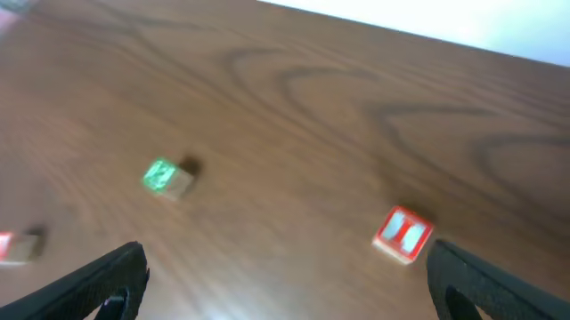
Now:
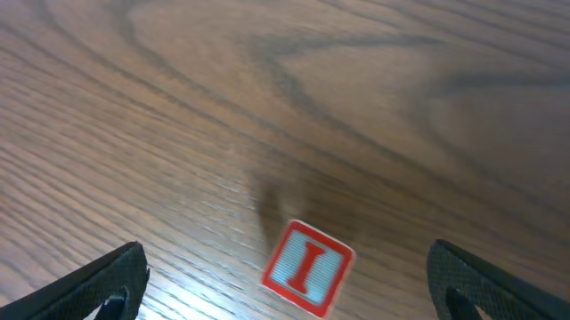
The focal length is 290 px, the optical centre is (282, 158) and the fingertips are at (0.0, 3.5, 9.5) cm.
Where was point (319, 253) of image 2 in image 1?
[411, 225]
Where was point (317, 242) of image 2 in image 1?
[410, 219]
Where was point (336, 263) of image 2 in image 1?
[421, 231]
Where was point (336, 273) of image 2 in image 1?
[421, 237]
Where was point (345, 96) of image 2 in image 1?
[427, 142]
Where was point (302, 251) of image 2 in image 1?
[401, 223]
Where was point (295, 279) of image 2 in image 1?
[396, 237]
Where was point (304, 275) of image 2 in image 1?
[401, 236]
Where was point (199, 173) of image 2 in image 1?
[331, 178]
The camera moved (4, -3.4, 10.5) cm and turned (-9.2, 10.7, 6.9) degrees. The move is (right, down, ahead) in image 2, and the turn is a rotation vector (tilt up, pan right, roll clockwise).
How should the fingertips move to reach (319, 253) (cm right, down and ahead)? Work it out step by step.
Match in image 1: (411, 225)
Lens distortion: small
Corrected for the turn = (411, 225) rotated by (9.2, -10.7, -6.9) degrees = (352, 163)
Parallax in y = 163 - 253 = -90 px
Pixels from centre = 163 - 158 = 5 px
Depth = (focal length * move down - pixels from centre * move ahead) / parallax = (290 * (-3.4) - 5 * 10.5) / (-90) = (-986 - 52.5) / (-90) = -1038.5 / (-90) = 11.5 cm
Right of the camera = (x - centre x) * depth / focal length = (319 - 282) * 11.5 / 290 = 1.5 cm
Down from the camera = (y - centre y) * depth / focal length = (253 - 158) * 11.5 / 290 = 3.8 cm
Offset = (right, down, depth) - fingertips = (1.5, 3.8, 11.5) - (0.0, 3.5, 9.5) = (1.5, 0.3, 2.0) cm
Between the fingers? no
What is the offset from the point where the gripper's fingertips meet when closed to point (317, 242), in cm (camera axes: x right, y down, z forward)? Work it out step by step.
Match in image 1: (410, 219)
Lens distortion: small
Corrected for the turn = (410, 219) rotated by (9.2, -10.7, -6.9) degrees = (351, 158)
Parallax in y = 158 - 242 = -84 px
Pixels from centre = 158 - 158 = 0 px
Depth = (focal length * move down - pixels from centre * move ahead) / parallax = (290 * (-3.4) - 0 * 10.5) / (-84) = (-986 - 0) / (-84) = -986 / (-84) = 11.7 cm
Right of the camera = (x - centre x) * depth / focal length = (317 - 282) * 11.7 / 290 = 1.4 cm
Down from the camera = (y - centre y) * depth / focal length = (242 - 158) * 11.7 / 290 = 3.4 cm
Offset = (right, down, depth) - fingertips = (1.4, 3.4, 11.7) - (0.0, 3.5, 9.5) = (1.4, -0.1, 2.2) cm
Between the fingers? no
